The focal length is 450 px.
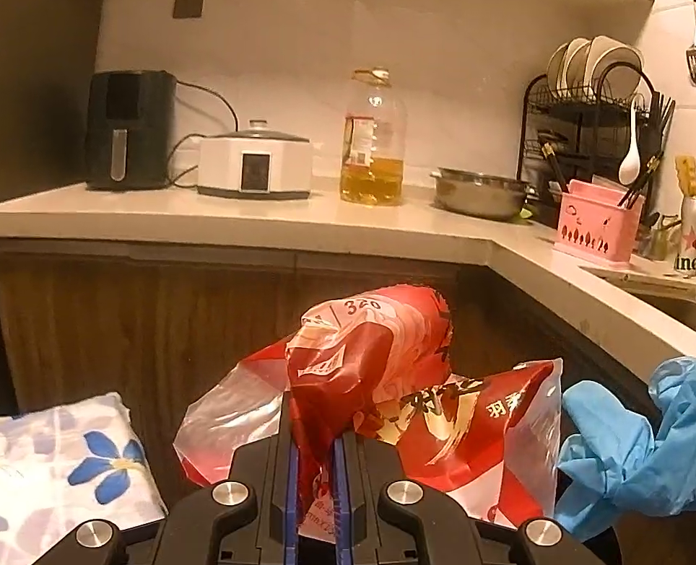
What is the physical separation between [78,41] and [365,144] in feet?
2.718

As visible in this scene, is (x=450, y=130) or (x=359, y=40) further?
(x=450, y=130)

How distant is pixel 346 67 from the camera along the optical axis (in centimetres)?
115.9

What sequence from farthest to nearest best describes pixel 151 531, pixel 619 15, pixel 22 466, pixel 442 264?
pixel 619 15, pixel 442 264, pixel 22 466, pixel 151 531

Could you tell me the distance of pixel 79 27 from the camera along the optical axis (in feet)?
2.928

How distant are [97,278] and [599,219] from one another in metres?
0.891

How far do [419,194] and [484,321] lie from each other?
58.5 centimetres

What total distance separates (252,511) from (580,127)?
4.773 feet

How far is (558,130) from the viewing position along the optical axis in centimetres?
123.5

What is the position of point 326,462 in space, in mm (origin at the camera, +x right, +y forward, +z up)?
(-5, 105, -45)

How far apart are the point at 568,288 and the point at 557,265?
108 millimetres

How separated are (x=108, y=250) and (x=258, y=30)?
787 millimetres

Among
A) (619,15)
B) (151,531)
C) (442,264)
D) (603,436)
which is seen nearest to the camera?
(151,531)

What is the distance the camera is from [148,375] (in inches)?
30.34

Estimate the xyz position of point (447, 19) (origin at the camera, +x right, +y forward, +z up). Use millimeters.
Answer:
(307, 1145, 785)

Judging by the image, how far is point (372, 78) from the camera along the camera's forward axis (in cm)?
99.4

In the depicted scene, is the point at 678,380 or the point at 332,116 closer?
the point at 678,380

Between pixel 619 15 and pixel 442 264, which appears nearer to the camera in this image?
pixel 442 264

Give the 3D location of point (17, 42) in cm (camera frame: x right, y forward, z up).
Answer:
(-67.7, 64.3, 51.9)

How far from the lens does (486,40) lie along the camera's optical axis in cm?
117.5

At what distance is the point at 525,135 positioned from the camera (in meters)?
1.254

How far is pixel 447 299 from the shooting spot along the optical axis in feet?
2.610

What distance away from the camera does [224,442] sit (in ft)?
0.384
